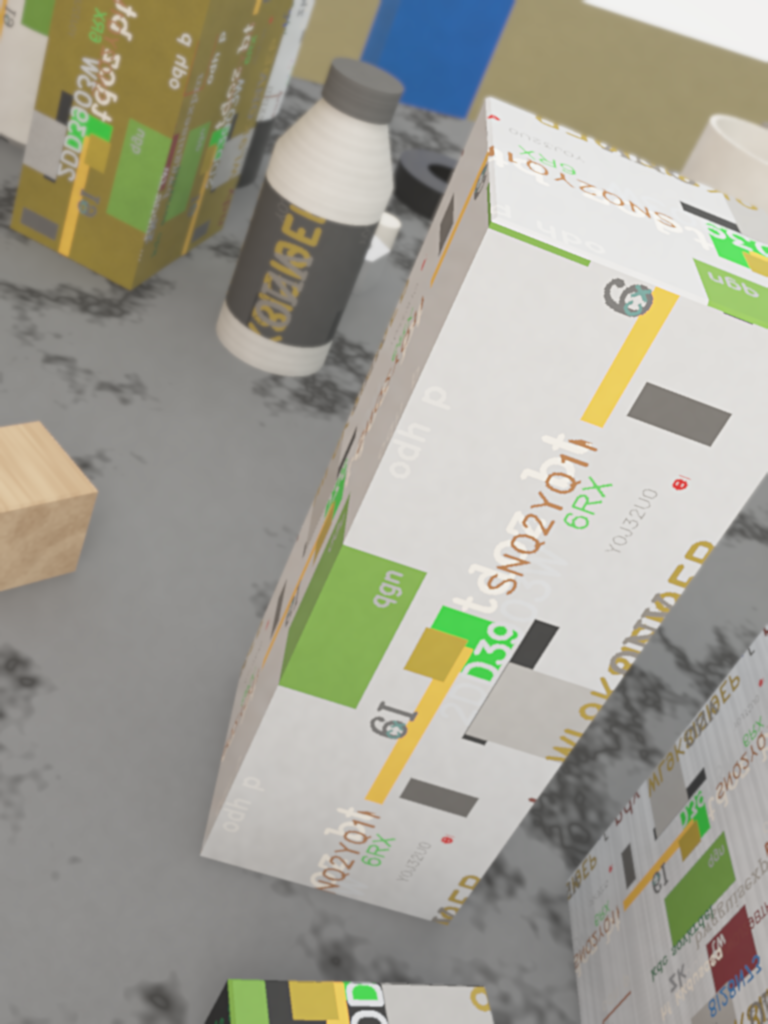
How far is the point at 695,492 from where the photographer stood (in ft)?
0.762

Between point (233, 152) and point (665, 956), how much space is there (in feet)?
1.355

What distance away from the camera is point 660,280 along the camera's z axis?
8.17 inches

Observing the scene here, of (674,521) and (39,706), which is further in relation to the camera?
(39,706)

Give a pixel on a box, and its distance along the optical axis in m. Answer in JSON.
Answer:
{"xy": [499, 515], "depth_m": 0.238}

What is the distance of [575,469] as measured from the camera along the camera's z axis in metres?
0.231

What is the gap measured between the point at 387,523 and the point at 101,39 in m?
0.315

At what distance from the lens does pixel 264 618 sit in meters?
0.349

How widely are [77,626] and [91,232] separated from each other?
8.74 inches

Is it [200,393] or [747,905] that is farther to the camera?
[200,393]

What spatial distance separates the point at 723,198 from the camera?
265 mm

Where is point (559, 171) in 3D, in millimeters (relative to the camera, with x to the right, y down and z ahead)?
(35, -68, 235)

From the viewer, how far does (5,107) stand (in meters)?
0.570

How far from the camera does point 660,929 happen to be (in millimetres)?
287

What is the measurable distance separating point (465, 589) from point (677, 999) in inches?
4.35

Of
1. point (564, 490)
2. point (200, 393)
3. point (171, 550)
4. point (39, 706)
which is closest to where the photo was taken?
point (564, 490)

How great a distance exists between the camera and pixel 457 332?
215 mm

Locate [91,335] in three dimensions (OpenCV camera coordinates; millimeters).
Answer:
(-120, -72, 479)
